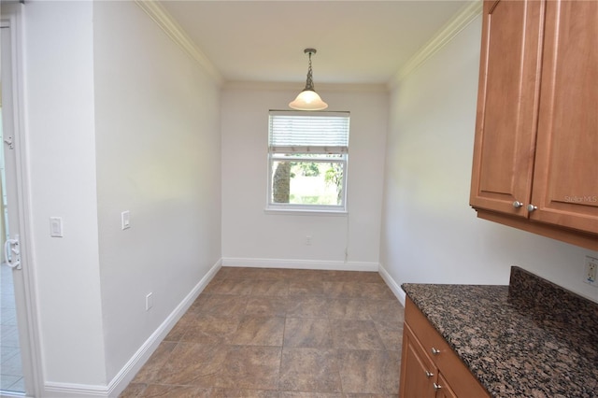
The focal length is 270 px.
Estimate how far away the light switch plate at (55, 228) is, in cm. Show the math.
Edges: (55, 216), (56, 237)
Actual size ~ 11.8 cm
Size in pixels = sqrt((56 - 55)**2 + (237 - 216)**2) = 21 px
Distance from the camera = focal length * actual size / size in pixels = 270 * 11.8 / 21 = 151.7 cm
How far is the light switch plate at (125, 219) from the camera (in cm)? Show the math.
Edges: (125, 210), (125, 229)
Actual size ~ 12.3 cm
Size in pixels = 229 - 210 = 19 px
Distance from the camera = focal length * actual size / size in pixels = 270 * 12.3 / 19 = 174.8 cm
